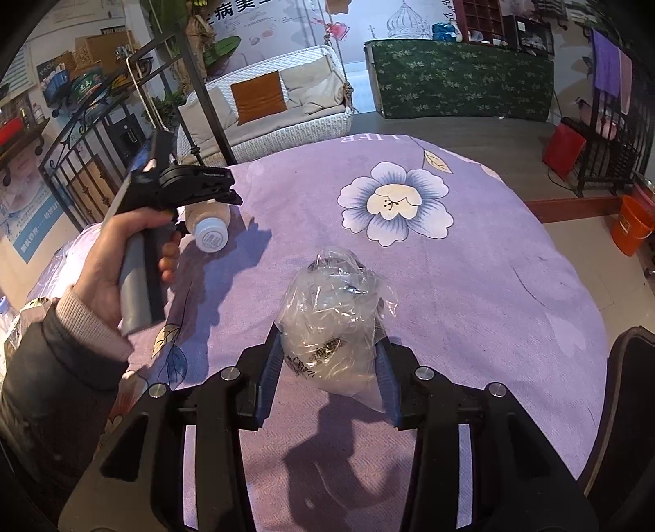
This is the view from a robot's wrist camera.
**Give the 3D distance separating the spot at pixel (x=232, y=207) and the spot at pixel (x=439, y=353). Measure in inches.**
13.5 in

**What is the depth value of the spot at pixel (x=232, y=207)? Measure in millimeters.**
The depth is 366 mm.

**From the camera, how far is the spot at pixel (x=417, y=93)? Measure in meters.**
1.673 m from the camera.

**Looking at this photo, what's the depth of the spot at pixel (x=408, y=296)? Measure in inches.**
About 8.2 in.

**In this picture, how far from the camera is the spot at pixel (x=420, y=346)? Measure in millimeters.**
The camera is 173 mm from the spot at pixel (x=420, y=346).

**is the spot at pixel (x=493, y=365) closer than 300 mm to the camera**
yep

